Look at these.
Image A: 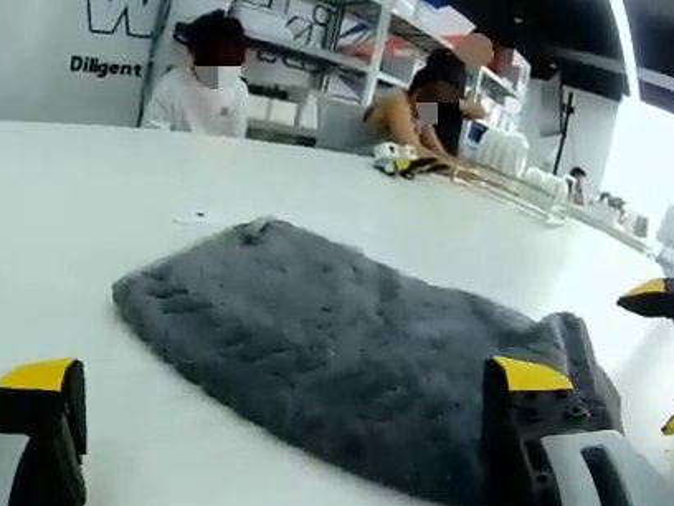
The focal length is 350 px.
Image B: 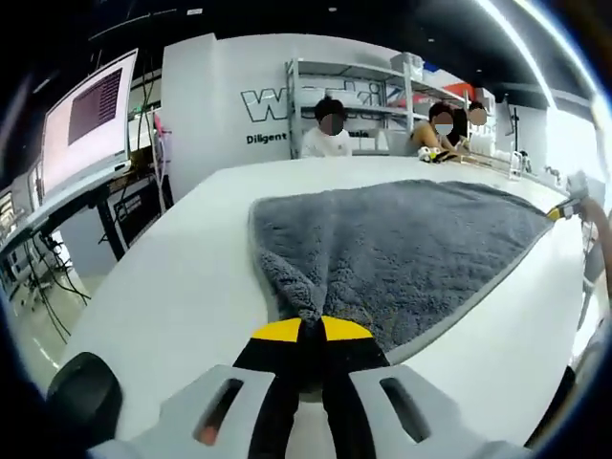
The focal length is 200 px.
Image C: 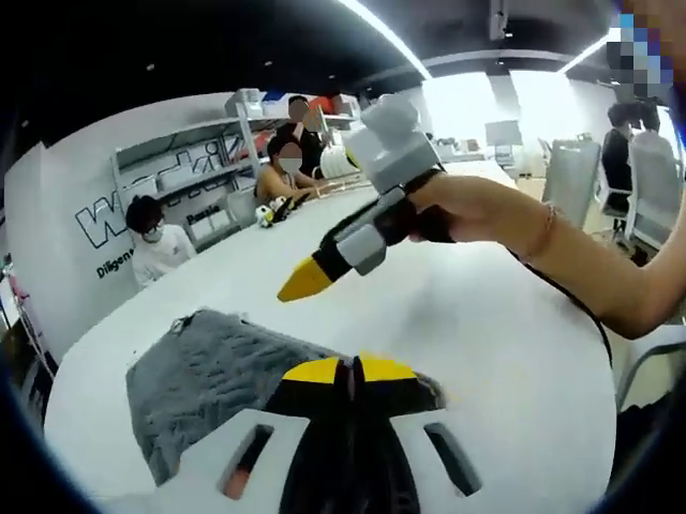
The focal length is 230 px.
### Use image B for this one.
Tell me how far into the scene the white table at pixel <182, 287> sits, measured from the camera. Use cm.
16.2 centimeters.

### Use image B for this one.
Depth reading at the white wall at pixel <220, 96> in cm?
199.5 centimeters.

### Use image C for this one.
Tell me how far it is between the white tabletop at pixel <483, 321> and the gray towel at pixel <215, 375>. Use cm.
25.0 centimeters.

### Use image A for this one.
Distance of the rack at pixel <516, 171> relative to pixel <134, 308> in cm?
126.3 centimeters.

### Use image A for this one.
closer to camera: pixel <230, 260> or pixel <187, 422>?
Pixel <187, 422>.

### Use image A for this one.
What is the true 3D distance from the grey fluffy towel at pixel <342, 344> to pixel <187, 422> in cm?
9.6 centimeters.

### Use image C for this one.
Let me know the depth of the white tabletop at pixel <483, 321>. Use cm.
17.6 centimeters.

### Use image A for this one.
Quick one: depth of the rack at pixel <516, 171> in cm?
112.8 centimeters.

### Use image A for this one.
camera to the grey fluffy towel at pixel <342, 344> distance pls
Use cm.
20.0 centimeters.

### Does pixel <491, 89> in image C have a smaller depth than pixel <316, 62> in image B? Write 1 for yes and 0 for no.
0

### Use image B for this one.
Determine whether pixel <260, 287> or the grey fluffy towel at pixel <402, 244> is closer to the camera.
Pixel <260, 287>.

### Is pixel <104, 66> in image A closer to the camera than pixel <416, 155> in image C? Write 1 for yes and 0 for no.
0

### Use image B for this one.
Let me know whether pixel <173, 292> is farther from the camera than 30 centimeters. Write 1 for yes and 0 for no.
0

